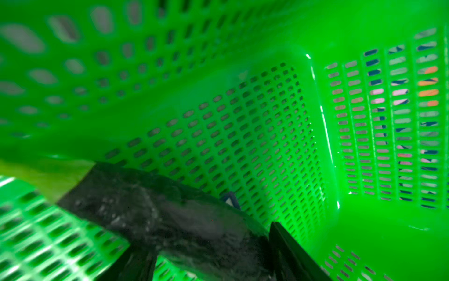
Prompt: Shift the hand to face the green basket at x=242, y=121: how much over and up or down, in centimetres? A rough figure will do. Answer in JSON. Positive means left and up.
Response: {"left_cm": -2, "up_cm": 5}

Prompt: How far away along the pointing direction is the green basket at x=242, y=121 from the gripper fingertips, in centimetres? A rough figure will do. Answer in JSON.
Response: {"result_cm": 5}

